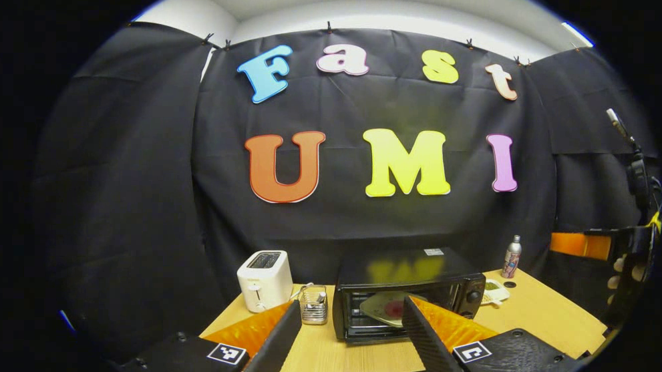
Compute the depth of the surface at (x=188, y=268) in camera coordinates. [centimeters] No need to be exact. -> 62 cm
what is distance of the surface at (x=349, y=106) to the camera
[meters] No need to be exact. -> 0.77 m
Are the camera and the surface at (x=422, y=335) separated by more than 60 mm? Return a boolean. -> true
